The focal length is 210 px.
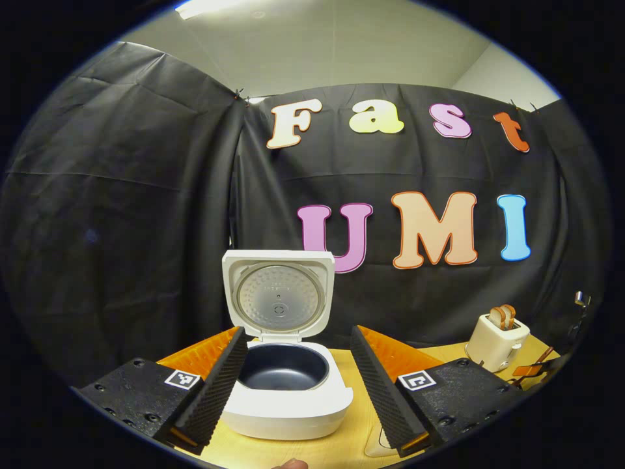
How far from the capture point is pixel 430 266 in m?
0.66

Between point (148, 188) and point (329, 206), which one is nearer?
point (148, 188)

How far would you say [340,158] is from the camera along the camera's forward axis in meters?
0.79

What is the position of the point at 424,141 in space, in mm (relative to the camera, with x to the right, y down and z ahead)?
(456, -424, 671)

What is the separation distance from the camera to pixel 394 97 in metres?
0.70

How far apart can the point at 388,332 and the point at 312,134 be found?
101.5 cm

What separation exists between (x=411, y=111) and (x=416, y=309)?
925 mm

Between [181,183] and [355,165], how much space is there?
25.69 inches

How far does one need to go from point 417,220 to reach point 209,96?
1086 millimetres

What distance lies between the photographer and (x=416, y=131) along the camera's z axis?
2.220 ft

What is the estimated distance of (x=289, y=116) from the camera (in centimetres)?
90.7

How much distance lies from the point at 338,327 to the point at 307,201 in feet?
1.96

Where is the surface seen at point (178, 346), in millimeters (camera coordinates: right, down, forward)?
(-444, 427, 494)

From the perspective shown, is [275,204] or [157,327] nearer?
[157,327]

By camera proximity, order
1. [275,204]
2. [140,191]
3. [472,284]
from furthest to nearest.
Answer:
[275,204] > [472,284] > [140,191]

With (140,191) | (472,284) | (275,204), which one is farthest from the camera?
(275,204)

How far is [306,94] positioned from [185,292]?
1189 mm

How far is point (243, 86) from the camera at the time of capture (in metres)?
0.96

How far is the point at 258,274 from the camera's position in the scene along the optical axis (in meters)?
0.41

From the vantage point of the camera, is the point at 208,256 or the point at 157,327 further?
the point at 208,256

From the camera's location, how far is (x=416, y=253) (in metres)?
0.67

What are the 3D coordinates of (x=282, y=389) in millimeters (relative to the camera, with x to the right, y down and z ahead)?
(-60, 393, 341)

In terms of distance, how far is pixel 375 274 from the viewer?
2.378 feet
